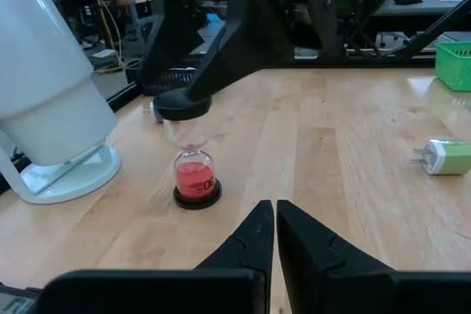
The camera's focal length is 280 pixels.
[request] Before grasping the tall white plastic cylinder, should you move the gripper right? Reply YES or NO.
[reply] NO
[request] Would you say the end effector should go up or down, in its camera view, to point directly at the tall white plastic cylinder? Answer in a sentence.
[reply] Going by the hand-eye camera, the hand must shift toward the tall white plastic cylinder up.
[request] What's the remaining forward stroke to the tall white plastic cylinder (cm)? Answer in a sentence.
[reply] The axial distance from the jaws to the tall white plastic cylinder is 12.9 cm.
